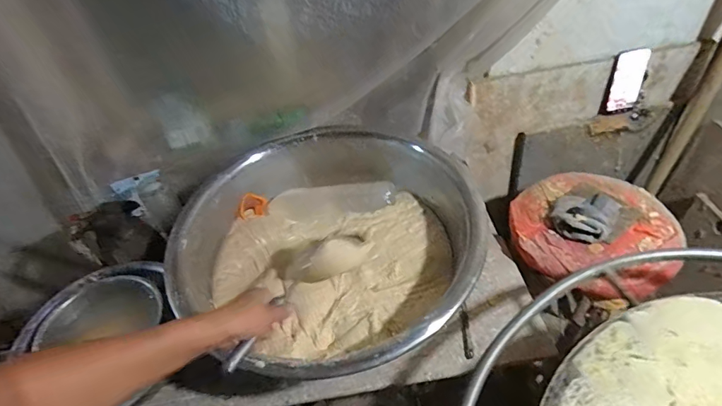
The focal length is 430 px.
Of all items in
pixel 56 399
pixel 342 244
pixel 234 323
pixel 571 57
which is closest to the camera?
pixel 56 399

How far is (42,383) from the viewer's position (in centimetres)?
39.2

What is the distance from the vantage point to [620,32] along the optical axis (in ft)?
3.178

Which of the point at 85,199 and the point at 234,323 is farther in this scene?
the point at 85,199

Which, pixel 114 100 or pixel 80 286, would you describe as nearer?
pixel 80 286

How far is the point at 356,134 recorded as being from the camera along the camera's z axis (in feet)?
3.428

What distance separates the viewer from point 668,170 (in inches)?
44.31

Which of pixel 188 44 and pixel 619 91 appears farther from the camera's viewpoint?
pixel 619 91

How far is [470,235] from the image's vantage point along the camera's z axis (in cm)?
78.3

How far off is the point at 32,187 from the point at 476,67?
45.15 inches

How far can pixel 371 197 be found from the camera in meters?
0.994

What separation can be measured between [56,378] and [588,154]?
1.224 metres

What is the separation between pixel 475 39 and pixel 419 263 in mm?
487

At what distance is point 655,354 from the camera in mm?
555

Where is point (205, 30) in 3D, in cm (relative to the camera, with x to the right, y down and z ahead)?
(-32.9, -36.5, 90.5)

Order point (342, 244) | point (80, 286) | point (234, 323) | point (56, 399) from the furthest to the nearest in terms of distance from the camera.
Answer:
point (80, 286) → point (342, 244) → point (234, 323) → point (56, 399)

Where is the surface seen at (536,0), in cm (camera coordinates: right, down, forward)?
(35.7, -41.1, 86.7)

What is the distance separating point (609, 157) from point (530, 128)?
0.891ft

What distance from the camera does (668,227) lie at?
858 mm

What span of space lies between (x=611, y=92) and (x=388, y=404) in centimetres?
107.0

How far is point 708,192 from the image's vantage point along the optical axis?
1120 mm

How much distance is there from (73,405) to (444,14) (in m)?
0.867

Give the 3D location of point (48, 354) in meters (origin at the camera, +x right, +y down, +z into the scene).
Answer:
(-0.297, 0.144, 0.405)
